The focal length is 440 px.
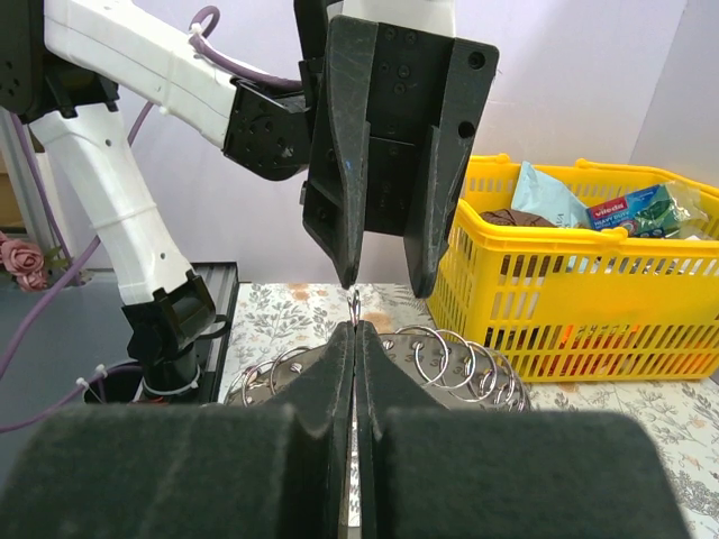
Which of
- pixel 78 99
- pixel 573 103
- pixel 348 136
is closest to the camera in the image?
pixel 348 136

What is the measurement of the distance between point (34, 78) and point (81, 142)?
0.058 meters

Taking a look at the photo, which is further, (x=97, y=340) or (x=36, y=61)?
(x=97, y=340)

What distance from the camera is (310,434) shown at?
0.134 feet

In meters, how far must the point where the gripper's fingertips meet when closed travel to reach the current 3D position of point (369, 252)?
0.710

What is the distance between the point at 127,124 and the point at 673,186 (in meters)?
0.838

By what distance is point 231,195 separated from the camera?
30.32 inches

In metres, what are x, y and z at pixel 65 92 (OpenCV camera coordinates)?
(-0.254, -0.157, 0.377)

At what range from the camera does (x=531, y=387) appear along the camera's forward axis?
59.8cm

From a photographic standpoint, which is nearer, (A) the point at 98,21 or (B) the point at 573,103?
(A) the point at 98,21

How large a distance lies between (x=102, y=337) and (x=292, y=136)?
490mm

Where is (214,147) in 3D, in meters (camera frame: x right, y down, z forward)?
(-0.241, -0.209, 0.726)

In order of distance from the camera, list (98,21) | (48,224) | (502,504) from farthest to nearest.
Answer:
(48,224) > (98,21) > (502,504)

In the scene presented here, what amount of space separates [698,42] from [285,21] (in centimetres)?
65.4

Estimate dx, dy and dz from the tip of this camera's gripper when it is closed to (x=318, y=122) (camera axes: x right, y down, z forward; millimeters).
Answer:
(-18, -91, 61)

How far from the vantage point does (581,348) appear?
0.569 m

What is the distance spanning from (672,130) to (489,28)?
364 mm

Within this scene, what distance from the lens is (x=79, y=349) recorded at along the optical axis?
0.599m

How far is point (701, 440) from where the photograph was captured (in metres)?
0.538

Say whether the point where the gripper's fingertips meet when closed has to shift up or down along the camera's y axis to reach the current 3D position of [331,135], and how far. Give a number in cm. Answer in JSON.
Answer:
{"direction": "up", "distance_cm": 7.9}

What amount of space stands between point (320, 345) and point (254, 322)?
11.5 centimetres

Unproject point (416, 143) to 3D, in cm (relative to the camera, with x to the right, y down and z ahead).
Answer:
(2.8, -6.6, 22.1)

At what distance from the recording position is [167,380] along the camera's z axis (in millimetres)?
508

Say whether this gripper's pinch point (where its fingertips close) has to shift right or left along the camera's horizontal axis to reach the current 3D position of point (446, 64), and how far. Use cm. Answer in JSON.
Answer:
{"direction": "right", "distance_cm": 4.1}

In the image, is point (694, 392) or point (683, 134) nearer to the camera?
point (694, 392)

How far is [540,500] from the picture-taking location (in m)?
0.030

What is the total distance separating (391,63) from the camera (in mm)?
206
